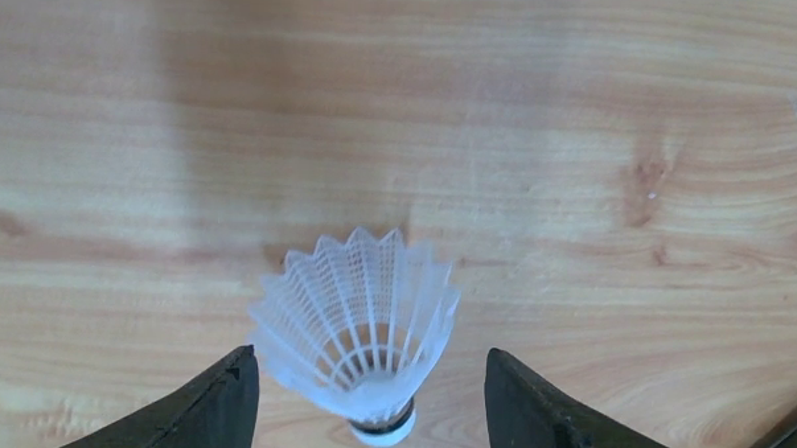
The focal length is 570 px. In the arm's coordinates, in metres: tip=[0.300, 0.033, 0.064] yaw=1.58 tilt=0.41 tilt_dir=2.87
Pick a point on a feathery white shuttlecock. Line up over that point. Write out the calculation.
Feathery white shuttlecock: at (352, 313)
Where the gripper would land: (353, 270)
Gap right in the image ≈ -0.001 m
Gap up in the image ≈ -0.014 m
Image right, in the arm's axes = (cos(yaw), sin(yaw)) = (cos(1.58), sin(1.58)) = (-0.009, 1.000)
Image up, in the arm's axes = (-sin(yaw), cos(yaw)) = (-1.000, -0.009)
Move = gap right × image right + gap up × image up = -0.001 × (-0.009, 1.000) + (-0.014) × (-1.000, -0.009) = (0.014, -0.001) m
New position = tip + move = (0.300, 0.033) + (0.014, -0.001) = (0.314, 0.032) m
Distance to move = √(0.014² + (-0.001)²) = 0.014 m
Lined up before the move (within 0.02 m)? 0.014 < 0.02, so yes
